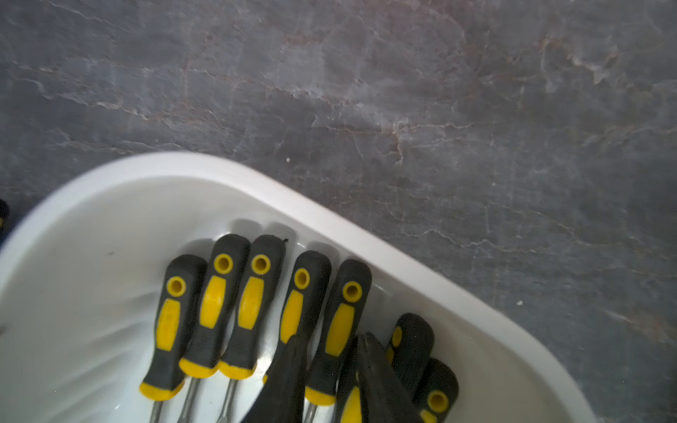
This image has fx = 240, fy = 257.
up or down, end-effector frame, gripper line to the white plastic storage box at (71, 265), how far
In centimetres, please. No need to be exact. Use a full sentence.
To bring the jaws onto the white plastic storage box at (71, 265) vertically in the wrist view, the gripper should travel 4cm up.
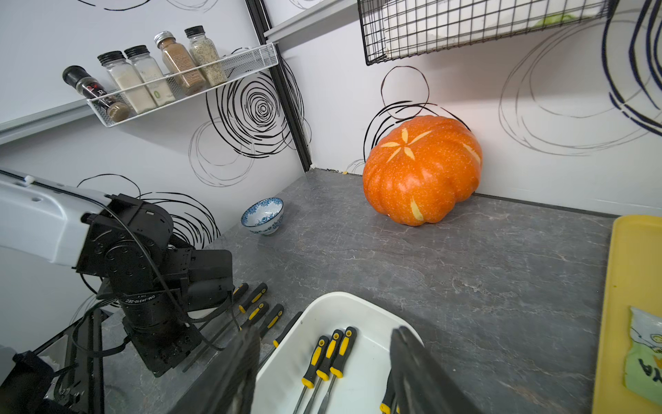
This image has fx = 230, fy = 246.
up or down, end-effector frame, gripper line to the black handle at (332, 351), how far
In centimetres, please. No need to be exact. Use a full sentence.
To bring the jaws onto the black handle at (332, 351) vertically in the wrist view, the gripper should travel 22cm down.
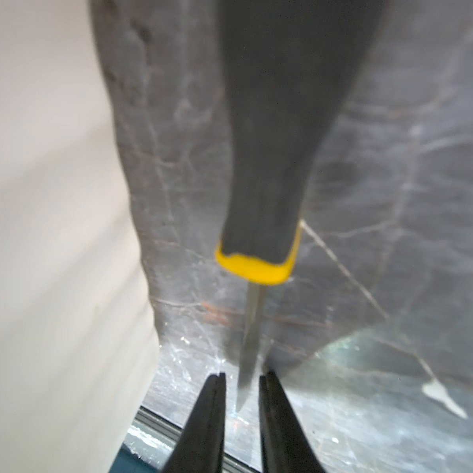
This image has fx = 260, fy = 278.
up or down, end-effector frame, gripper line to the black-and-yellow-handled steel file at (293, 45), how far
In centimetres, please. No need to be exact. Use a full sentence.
To bring the jaws onto the black-and-yellow-handled steel file at (293, 45) vertically in the wrist view, the gripper should travel 9cm up.
